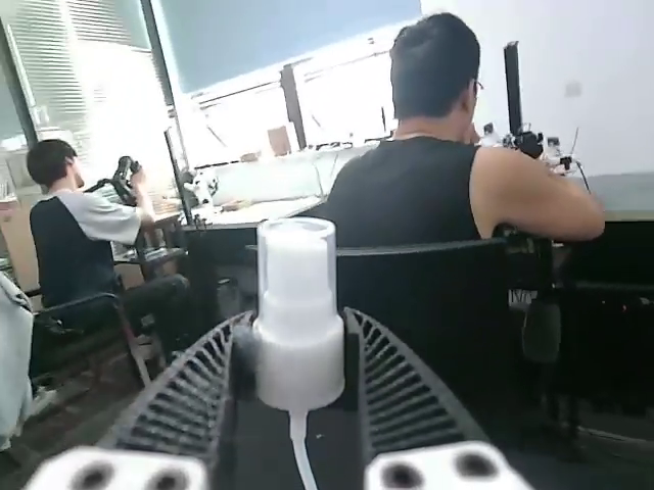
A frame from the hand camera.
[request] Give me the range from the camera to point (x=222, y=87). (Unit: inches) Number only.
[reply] 118.2
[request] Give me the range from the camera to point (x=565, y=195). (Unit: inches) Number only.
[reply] 29.7
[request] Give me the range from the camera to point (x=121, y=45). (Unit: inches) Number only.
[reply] 125.7
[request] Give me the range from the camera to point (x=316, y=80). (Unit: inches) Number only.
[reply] 105.6
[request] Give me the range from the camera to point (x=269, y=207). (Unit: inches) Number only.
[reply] 99.3
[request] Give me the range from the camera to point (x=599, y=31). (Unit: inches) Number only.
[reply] 74.1
